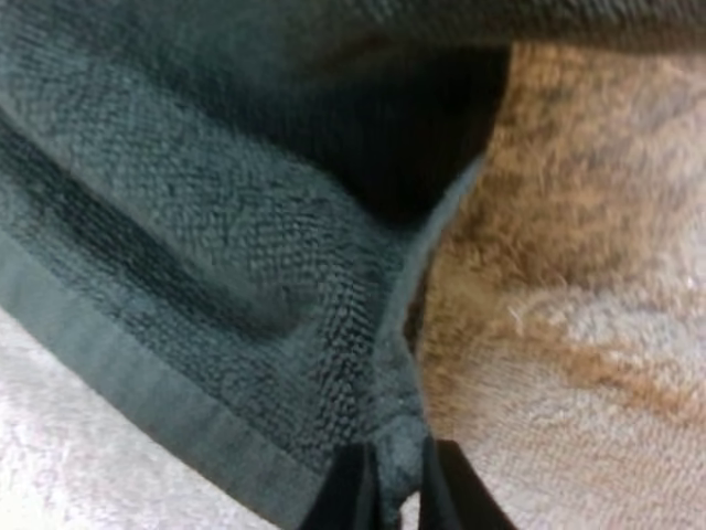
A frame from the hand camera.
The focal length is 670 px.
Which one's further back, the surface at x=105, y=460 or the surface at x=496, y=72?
surface at x=105, y=460
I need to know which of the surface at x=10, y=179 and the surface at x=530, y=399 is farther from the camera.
surface at x=530, y=399
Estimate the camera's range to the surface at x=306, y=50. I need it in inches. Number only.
5.4
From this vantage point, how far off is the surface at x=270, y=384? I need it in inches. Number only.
5.7
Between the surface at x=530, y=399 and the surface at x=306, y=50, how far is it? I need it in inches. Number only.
4.6
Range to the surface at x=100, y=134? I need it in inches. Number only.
5.4
